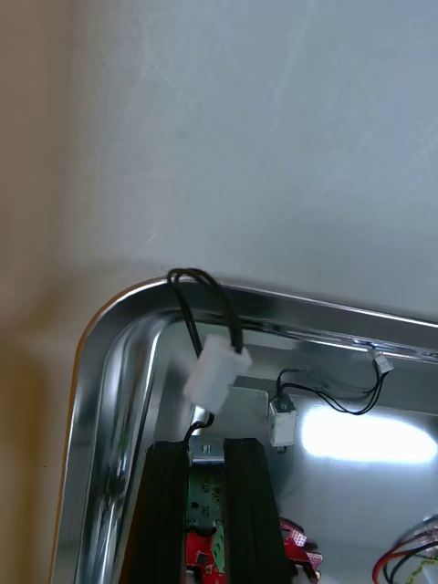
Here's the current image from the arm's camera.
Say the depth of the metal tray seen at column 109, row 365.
Roughly 132 millimetres

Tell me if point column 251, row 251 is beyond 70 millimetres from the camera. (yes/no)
Yes

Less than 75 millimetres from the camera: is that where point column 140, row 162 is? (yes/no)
No

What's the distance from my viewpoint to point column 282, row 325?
Roughly 130 millimetres

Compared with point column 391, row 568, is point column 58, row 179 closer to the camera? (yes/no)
Yes

